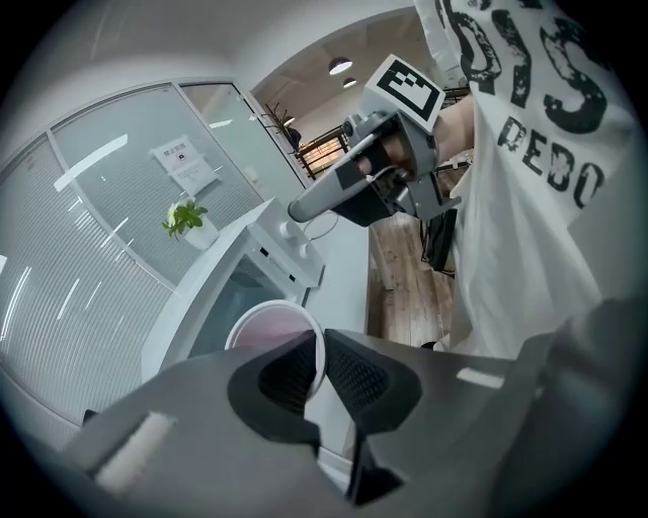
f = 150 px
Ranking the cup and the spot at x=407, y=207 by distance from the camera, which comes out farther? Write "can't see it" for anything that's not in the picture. spot at x=407, y=207
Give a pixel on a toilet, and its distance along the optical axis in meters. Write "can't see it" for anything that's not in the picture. can't see it
